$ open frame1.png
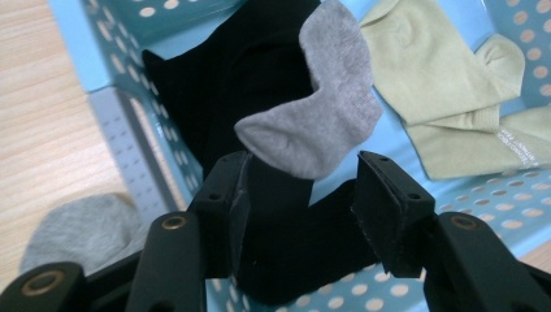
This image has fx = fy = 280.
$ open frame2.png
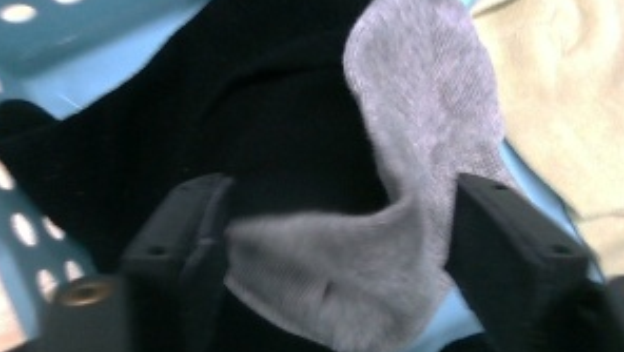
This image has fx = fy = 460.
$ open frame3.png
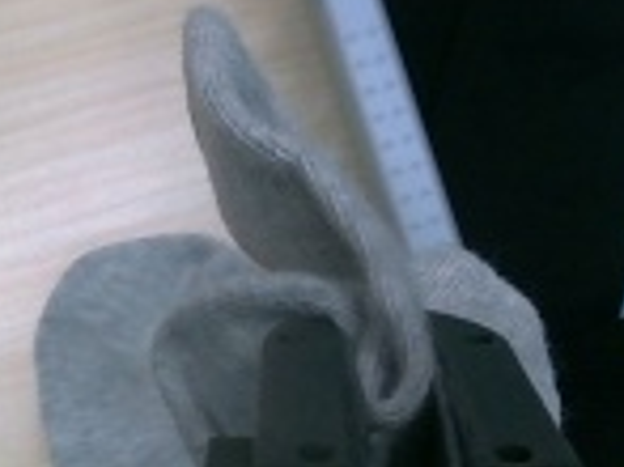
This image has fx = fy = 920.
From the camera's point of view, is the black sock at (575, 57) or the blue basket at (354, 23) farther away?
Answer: the black sock
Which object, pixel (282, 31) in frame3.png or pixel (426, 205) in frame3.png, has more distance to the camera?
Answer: pixel (282, 31) in frame3.png
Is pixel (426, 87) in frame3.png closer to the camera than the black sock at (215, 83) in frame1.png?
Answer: no
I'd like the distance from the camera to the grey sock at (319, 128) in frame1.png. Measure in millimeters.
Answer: roughly 151 mm
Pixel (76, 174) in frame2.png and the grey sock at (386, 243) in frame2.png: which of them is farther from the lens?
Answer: pixel (76, 174) in frame2.png
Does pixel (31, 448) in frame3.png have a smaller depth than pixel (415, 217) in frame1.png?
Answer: no
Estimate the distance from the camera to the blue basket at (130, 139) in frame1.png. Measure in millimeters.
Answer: roughly 108 mm
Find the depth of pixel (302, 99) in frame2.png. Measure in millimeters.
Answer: roughly 138 mm
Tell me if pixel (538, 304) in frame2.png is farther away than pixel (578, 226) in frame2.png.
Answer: no
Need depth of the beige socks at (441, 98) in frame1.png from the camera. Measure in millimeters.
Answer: roughly 210 mm
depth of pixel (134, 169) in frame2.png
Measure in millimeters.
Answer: roughly 122 mm
